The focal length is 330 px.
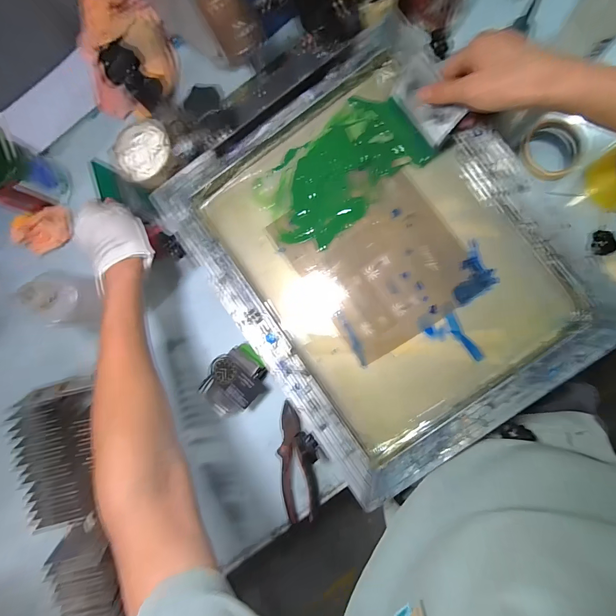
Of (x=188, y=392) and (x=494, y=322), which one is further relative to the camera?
(x=188, y=392)

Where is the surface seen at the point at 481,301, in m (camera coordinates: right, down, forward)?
(0.225, -0.008, 0.400)

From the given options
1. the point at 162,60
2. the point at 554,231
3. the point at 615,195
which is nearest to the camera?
the point at 554,231

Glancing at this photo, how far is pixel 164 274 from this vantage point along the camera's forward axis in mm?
608

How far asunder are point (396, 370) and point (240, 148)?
0.358 metres

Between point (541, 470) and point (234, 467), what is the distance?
17.96 inches

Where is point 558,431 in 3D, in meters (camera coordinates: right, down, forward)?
(0.371, 0.182, 0.445)

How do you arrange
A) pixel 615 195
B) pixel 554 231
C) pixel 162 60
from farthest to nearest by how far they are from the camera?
pixel 162 60, pixel 615 195, pixel 554 231

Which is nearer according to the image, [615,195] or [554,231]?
[554,231]

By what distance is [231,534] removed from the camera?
0.544 meters

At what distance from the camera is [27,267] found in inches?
25.41

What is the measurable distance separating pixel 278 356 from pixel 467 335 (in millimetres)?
245

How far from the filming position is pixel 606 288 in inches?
13.77

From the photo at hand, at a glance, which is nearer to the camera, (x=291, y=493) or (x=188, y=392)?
(x=291, y=493)

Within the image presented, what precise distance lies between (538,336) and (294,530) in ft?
3.567

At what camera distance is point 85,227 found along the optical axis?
46.8cm

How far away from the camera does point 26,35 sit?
662 mm

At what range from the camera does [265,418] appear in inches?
21.77

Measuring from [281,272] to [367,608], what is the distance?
0.356m

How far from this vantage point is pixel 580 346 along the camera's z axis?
1.163 feet

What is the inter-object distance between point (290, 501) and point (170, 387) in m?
0.280

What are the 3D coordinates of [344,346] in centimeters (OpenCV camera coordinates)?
(5.1, 5.3, 43.2)

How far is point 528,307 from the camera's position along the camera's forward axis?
38.7 centimetres
